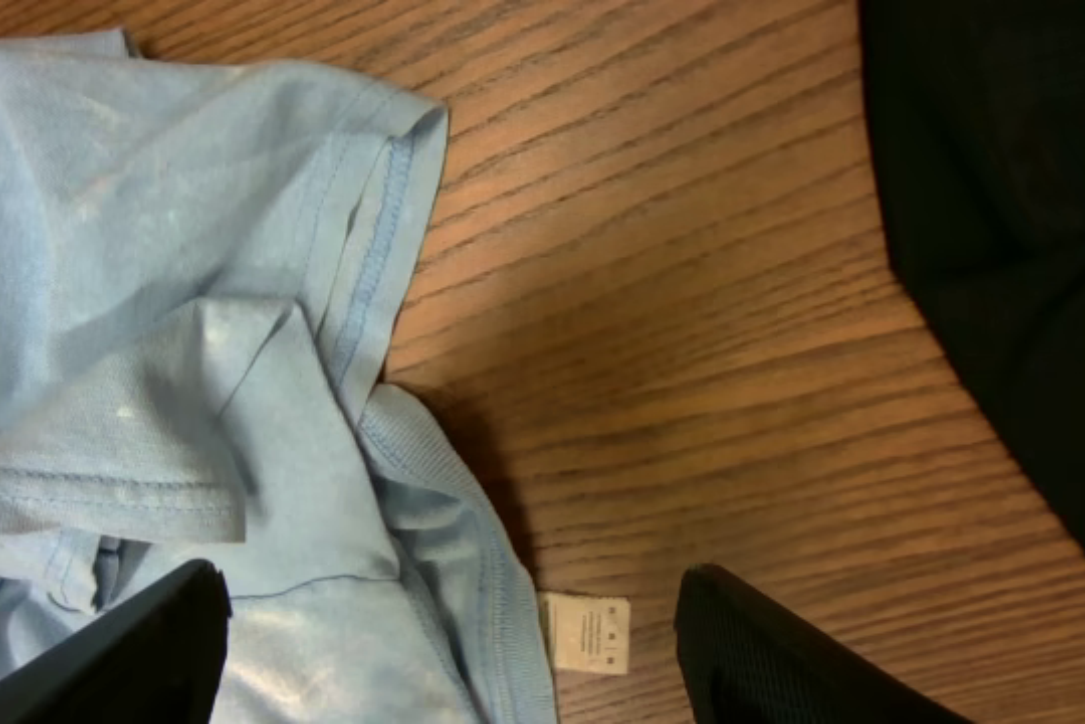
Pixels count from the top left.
What distance is there between the cloth at x=115, y=270 and the small white tag at x=583, y=622?
[A] 0.11 metres [B] 0.17 metres [C] 0.07 metres
Answer: B
Does the small white tag at x=583, y=622 measure less than 0.042 metres from side to side?
[A] Yes [B] No
Answer: A
Tell me how far into the scene the cloth at x=115, y=270 sits, measured from the camera.
[A] 0.37 metres [B] 0.18 metres
Answer: B
